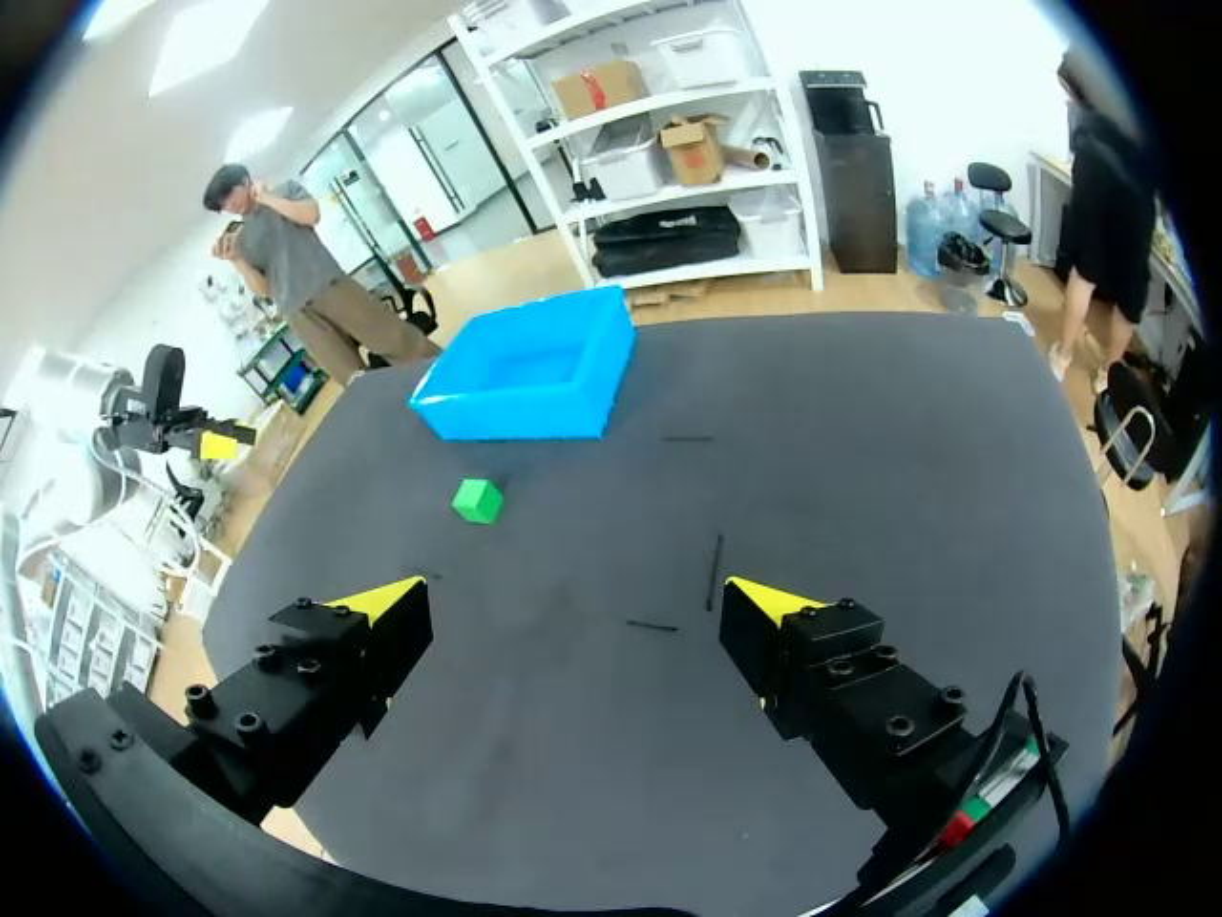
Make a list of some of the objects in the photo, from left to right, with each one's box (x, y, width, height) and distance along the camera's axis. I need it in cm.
- blue plastic bin: [409, 287, 227, 154], 48.9 cm
- green cube: [453, 480, 51, 45], 35.4 cm
- white metal shelf: [561, 166, 235, 59], 124.5 cm
- white plastic storage box: [582, 117, 84, 84], 130.3 cm
- black bag: [592, 206, 149, 71], 167.3 cm
- white metal shelf: [598, 252, 213, 36], 157.8 cm
- cardboard box: [661, 115, 65, 70], 117.1 cm
- white plastic storage box: [729, 189, 77, 69], 137.5 cm

